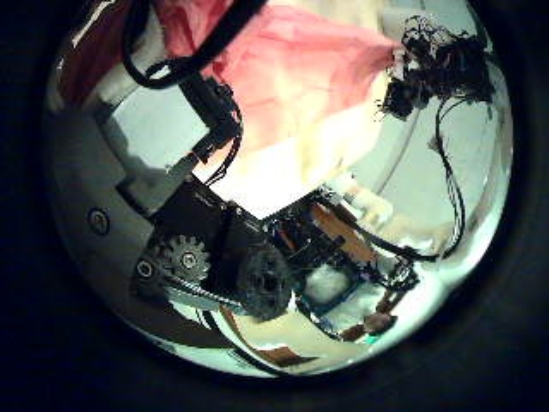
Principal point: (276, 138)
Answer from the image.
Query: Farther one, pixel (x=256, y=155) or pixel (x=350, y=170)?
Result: Pixel (x=350, y=170).
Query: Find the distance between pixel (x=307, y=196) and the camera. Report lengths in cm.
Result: 56.3 cm.
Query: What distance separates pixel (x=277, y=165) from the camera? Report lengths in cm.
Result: 29.4 cm.
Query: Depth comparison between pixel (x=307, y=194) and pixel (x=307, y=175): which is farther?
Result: Pixel (x=307, y=194).
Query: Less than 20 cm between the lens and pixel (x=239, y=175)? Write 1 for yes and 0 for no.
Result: 0
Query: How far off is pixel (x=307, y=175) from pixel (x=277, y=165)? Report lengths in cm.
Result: 14.2 cm.
